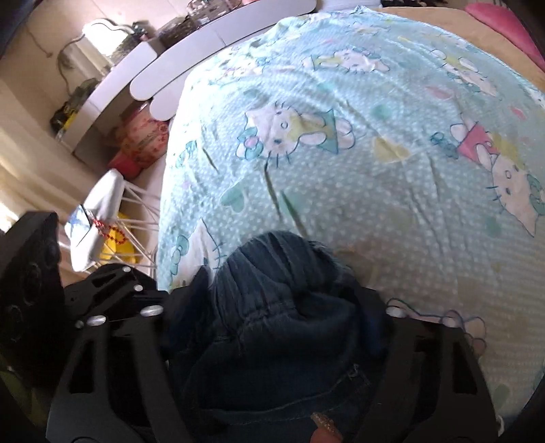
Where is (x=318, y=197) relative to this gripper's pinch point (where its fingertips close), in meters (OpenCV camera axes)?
(0.031, -0.050, 0.014)

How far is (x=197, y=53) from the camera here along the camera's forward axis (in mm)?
822

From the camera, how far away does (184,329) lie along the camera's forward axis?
71 mm

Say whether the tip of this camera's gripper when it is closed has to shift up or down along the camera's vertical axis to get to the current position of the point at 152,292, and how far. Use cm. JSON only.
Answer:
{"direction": "down", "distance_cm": 2.3}

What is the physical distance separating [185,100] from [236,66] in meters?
0.131

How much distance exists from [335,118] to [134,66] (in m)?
1.213

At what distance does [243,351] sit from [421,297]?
3.93 inches

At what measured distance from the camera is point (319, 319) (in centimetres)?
6.9

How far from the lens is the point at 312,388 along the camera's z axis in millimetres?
62

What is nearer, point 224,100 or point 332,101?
point 332,101

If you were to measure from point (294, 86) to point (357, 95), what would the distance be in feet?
0.276

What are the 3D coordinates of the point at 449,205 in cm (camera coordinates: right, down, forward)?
(12.0, -0.8, 10.5)

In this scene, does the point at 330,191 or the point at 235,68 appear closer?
the point at 330,191

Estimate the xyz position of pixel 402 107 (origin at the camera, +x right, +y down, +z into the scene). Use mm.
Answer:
(123, -104, 151)

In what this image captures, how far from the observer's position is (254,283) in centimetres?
7.8

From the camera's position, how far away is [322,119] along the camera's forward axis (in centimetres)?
18.0

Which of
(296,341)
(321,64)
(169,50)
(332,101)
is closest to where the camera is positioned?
(296,341)

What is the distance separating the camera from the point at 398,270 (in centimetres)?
10.5

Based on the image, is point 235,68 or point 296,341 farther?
point 235,68

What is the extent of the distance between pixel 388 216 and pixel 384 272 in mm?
37

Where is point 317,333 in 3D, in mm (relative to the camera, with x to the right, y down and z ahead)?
(16, 42, 66)

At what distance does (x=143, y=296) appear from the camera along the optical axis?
131 millimetres

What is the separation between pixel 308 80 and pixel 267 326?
26.4 cm

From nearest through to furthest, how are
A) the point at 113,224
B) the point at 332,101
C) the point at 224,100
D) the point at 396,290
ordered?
1. the point at 396,290
2. the point at 332,101
3. the point at 224,100
4. the point at 113,224

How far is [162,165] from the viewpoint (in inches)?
51.17

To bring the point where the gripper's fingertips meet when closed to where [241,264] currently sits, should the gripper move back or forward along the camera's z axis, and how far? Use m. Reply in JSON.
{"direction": "back", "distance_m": 0.045}

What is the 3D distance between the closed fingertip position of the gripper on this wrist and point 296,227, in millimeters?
35
